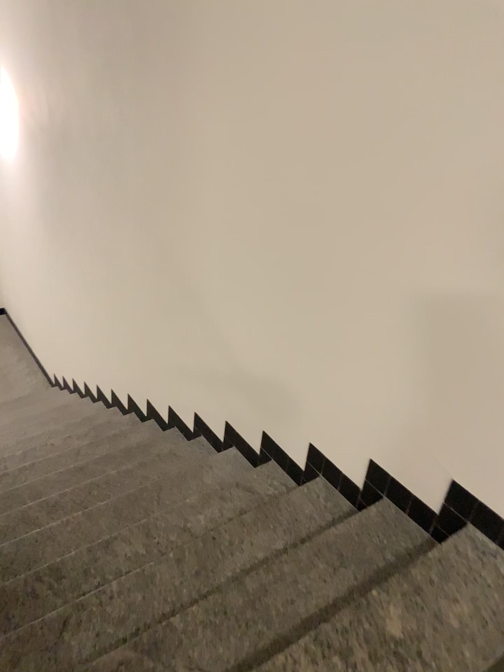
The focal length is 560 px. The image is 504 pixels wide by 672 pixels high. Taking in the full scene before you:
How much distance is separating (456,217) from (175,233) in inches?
64.8

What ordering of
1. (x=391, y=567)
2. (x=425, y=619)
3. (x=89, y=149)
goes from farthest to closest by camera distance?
(x=89, y=149) > (x=391, y=567) > (x=425, y=619)

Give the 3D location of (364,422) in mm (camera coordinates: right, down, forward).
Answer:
(414, 341, 2023)

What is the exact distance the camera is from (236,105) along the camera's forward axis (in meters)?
2.22

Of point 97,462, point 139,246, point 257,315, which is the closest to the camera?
point 257,315

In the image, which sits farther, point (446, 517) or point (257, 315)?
point (257, 315)

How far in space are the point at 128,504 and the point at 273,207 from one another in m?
1.42

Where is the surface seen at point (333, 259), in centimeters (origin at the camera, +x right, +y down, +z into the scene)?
(29, -24, 197)

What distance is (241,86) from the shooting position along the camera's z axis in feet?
7.10

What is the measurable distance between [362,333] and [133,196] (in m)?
1.79

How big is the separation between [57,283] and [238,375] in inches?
104

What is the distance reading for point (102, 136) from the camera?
3.32 metres

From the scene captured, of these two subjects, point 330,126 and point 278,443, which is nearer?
point 330,126

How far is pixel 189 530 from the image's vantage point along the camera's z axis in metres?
2.10

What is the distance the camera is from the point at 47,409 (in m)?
4.61

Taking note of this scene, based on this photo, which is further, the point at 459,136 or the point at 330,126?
the point at 330,126

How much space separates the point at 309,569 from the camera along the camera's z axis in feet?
5.61

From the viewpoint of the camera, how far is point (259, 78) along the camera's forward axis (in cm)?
206

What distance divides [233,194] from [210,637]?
166 cm

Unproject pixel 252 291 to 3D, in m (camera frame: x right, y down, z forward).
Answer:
(0.00, -0.16, 2.44)

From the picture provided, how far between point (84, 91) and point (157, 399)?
1.94 m

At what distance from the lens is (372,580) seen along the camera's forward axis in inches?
61.6

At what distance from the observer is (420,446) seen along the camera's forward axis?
1832 millimetres
